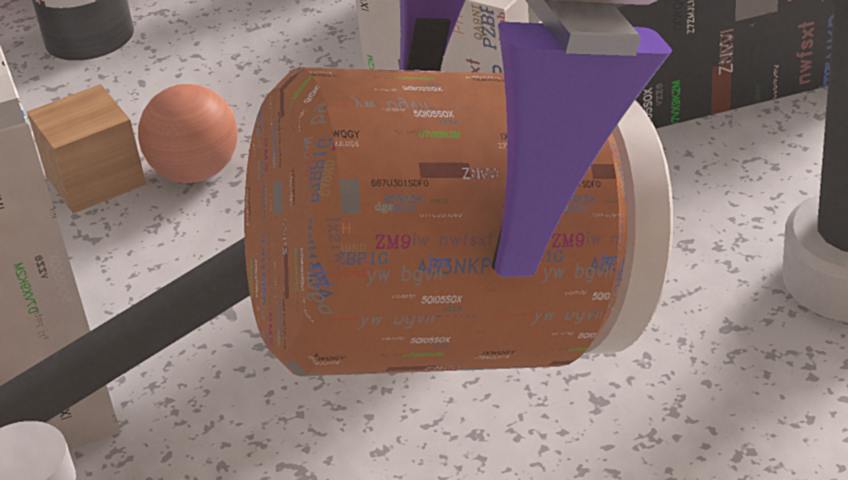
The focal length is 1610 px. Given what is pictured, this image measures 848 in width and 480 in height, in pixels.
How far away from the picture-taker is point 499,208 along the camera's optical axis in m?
0.435

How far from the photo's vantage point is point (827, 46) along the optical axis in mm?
931

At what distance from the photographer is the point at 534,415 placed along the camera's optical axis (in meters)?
0.762

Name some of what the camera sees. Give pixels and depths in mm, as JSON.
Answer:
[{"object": "ball", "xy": [187, 133], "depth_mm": 894}]

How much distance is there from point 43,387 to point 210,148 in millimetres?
289

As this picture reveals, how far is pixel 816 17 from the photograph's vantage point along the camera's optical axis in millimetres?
916

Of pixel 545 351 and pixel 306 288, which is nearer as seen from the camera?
pixel 306 288

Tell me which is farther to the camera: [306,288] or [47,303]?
[47,303]

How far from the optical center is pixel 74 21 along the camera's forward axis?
40.63 inches

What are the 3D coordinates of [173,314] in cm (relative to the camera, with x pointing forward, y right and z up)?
(64.9, -10.1, -3.0)

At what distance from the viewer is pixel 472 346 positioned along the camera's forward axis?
0.451 meters

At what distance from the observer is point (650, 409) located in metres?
0.758

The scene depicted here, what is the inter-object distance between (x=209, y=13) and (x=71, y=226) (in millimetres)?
231

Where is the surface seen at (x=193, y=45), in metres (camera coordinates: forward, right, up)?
(1.052, -0.151, 0.127)

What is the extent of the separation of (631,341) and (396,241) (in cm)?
9.1

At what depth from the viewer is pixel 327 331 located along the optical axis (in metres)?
0.431

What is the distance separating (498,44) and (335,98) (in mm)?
310

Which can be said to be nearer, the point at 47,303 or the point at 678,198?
the point at 47,303
